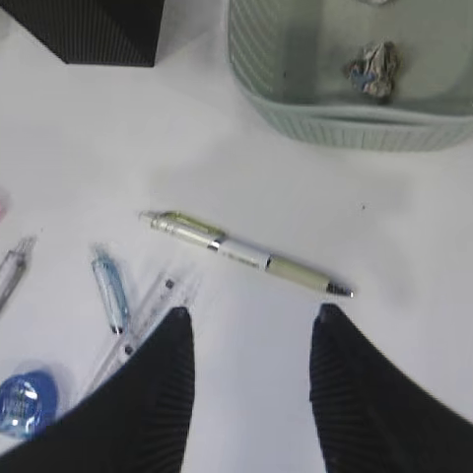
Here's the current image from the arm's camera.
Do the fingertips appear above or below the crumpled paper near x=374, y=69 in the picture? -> Below.
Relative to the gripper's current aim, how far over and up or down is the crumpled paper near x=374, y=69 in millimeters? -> 85 mm right, 31 mm up.
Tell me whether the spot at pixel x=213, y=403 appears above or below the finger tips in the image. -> Below.
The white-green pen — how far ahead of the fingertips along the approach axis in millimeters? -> 167 mm.
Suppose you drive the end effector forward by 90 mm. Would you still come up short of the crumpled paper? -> Yes.
